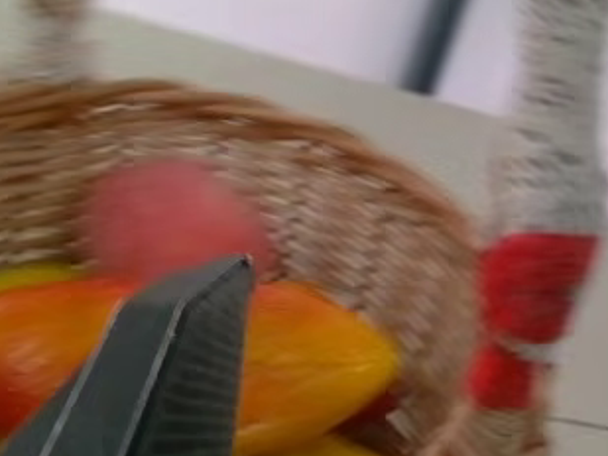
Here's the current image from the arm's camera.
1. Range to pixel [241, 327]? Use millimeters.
~97 mm
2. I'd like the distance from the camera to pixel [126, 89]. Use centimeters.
~27.5 cm
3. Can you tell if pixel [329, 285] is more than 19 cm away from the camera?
yes
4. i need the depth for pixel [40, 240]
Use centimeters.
~27.9 cm
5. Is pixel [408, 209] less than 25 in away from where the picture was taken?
yes
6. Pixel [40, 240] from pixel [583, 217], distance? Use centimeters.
~20.7 cm
